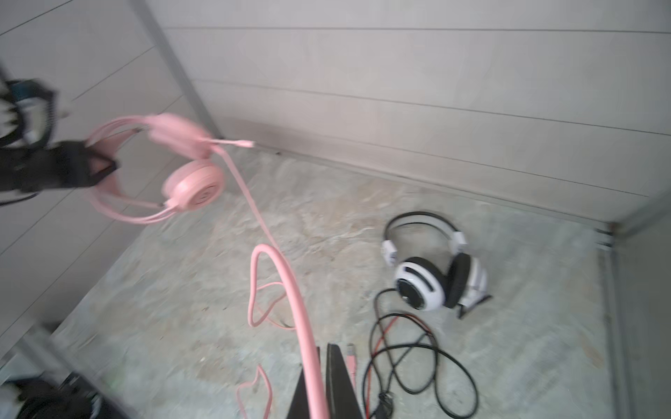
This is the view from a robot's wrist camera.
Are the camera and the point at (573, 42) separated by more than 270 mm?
Yes
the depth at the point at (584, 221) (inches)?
The depth is 21.1 in.
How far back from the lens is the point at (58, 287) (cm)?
63.1 cm from the camera.
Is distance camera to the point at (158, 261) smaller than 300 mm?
No
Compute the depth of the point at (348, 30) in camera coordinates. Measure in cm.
About 47.3 cm from the camera.
